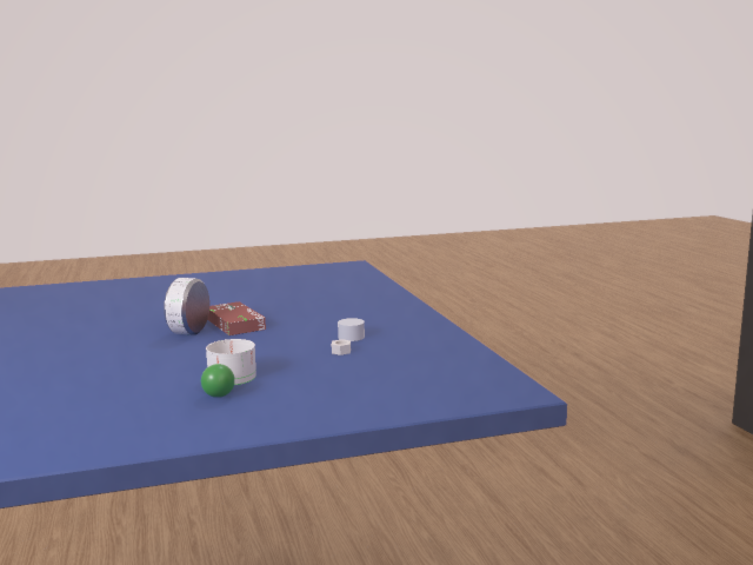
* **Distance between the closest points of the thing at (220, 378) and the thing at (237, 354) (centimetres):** 1.5
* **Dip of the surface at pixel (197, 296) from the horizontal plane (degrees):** 90
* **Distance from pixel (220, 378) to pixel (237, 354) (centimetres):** 5.6
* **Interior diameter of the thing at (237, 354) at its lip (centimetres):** 5.8
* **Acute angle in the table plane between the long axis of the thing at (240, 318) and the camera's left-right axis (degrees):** 60
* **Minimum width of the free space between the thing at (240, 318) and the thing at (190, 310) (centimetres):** 1.1
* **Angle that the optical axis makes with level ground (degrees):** 13
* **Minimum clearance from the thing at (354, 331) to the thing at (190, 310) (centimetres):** 21.0
